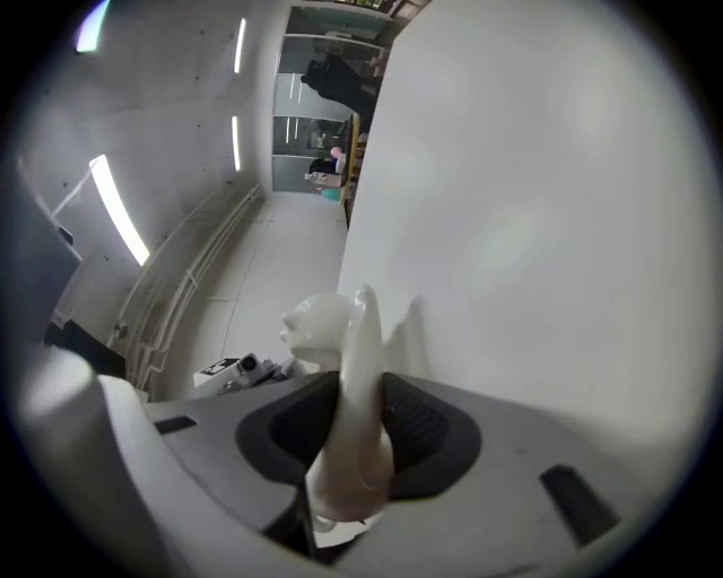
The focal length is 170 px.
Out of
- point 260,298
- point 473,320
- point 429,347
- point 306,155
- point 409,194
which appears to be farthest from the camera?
point 306,155

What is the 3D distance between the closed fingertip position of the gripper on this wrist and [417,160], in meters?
0.175

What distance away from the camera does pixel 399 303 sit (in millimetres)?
163

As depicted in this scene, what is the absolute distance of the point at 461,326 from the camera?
87 mm

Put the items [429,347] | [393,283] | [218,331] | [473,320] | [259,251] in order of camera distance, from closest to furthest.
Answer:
[473,320] < [429,347] < [393,283] < [218,331] < [259,251]

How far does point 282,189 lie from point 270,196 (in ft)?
1.657

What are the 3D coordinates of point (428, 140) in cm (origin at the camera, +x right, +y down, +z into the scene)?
(5.6, -12.0, 10.8)

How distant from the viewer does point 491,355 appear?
0.218ft

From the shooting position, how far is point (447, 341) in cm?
9.7

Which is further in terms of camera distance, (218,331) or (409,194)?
(218,331)

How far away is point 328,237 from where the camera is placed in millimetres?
3953

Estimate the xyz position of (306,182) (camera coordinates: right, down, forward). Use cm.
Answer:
(-158.2, -312.9, 449.9)

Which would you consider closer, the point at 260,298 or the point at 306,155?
the point at 260,298

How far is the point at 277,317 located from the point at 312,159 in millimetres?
4300

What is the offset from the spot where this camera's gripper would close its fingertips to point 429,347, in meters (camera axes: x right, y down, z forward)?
(0.057, -0.010, 0.007)

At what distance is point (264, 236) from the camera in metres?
3.524

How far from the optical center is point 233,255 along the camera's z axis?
299.3 cm

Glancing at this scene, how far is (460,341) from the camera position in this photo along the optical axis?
0.285ft

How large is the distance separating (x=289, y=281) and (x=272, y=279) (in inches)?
12.43

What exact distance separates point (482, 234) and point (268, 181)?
5.894 m

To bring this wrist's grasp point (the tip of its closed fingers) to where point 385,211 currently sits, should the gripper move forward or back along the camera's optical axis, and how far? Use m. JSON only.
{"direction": "forward", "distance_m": 0.088}

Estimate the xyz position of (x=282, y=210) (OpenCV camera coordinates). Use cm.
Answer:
(-214.2, -213.6, 428.9)

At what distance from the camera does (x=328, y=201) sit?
5.044 metres

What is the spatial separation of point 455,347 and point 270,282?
3.195m

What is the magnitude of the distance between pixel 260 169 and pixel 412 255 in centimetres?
579.3

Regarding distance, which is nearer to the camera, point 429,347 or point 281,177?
point 429,347

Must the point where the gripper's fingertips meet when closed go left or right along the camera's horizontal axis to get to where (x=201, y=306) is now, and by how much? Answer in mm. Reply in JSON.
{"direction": "left", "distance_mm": 2624}
